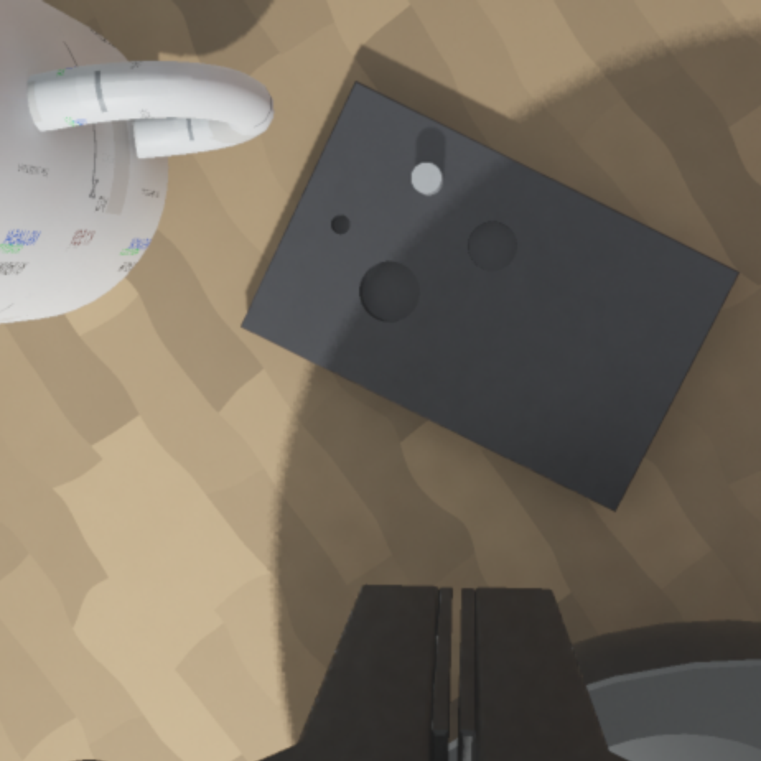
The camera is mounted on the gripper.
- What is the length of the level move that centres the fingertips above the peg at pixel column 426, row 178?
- ~6.1 centimetres
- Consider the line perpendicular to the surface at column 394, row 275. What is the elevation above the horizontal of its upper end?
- ~90 degrees
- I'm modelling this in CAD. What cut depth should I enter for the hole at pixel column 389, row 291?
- ~0.6 centimetres
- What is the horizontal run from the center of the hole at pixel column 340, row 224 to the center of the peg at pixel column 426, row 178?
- ~2.4 centimetres
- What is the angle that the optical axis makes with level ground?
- ~82 degrees
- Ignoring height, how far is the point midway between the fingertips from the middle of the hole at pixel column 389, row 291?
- ~4.1 centimetres
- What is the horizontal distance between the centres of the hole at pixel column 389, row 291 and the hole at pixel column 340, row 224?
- ~2.0 centimetres
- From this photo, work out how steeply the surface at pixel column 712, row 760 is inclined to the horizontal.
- ~0 degrees
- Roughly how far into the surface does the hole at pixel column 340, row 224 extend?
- ~0.5 centimetres
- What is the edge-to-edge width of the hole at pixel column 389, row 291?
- ~1.5 centimetres
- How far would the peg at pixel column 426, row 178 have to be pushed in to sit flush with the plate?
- ~0.7 centimetres
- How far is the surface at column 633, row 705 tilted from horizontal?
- ~39 degrees
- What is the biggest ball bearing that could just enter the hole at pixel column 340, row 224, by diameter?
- ~0.5 centimetres
